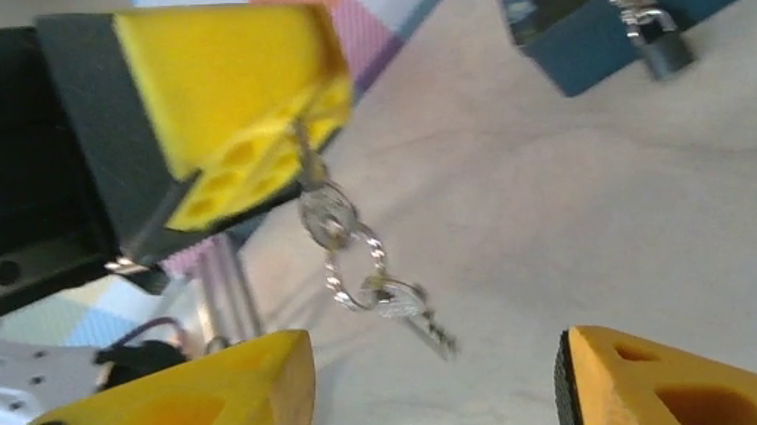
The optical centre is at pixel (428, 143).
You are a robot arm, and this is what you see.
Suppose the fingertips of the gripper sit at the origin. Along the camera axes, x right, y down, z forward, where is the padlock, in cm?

[15.8, -10.6, 31.1]

